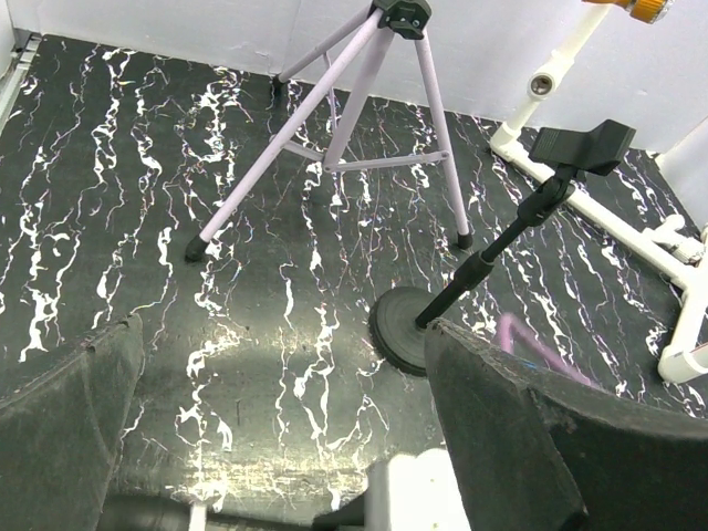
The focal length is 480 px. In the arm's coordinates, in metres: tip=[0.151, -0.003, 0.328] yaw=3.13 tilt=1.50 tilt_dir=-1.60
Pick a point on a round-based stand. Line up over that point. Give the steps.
Round-based stand: pixel (399, 304)
Spot straight below the gripper: (190, 502)
Gap right in the image ≈ 0.211 m
Gap up in the image ≈ 0.217 m
Image right, in the arm's axes = (cos(yaw), sin(yaw)) = (cos(3.13), sin(3.13)) = (-1.000, 0.012)
Image up, in the arm's axes = (-sin(yaw), cos(yaw)) = (-0.012, -1.000)
Move = gap right × image right + gap up × image up = 0.211 × (-1.000, 0.012) + 0.217 × (-0.012, -1.000) = (-0.214, -0.214) m
Target = tip + move = (0.151, -0.003) + (-0.214, -0.214) = (-0.063, -0.217) m
Distance to move = √((-0.214)² + (-0.214)²) = 0.303 m
Lined up before the move (within 0.02 m)? 0.303 ≥ 0.02, so no
